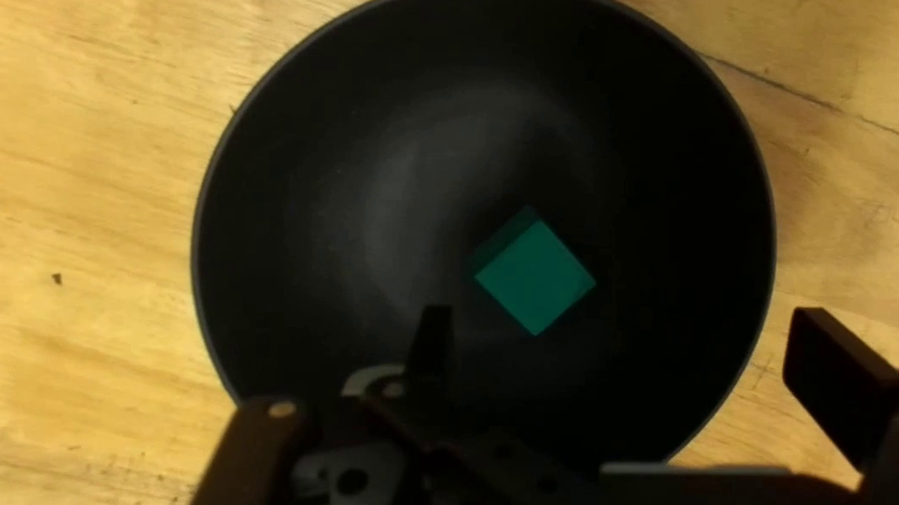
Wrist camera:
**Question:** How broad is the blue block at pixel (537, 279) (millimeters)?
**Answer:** 39 millimeters

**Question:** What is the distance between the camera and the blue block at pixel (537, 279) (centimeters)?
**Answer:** 22.2 centimeters

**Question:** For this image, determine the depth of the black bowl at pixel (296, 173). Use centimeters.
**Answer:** 20.5 centimeters

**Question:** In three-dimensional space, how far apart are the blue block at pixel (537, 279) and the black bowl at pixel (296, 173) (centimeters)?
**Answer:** 8.9 centimeters

